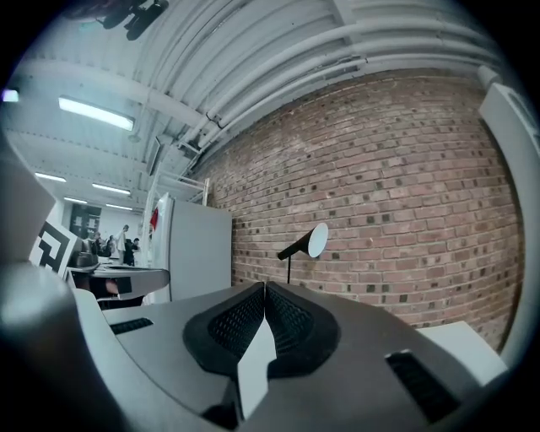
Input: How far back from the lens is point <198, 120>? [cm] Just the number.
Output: 119.9
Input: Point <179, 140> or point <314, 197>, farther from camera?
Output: point <179, 140>
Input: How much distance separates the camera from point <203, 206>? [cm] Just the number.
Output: 85.0
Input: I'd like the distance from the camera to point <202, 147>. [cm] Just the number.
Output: 144.2
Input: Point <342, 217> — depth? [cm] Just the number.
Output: 64.4
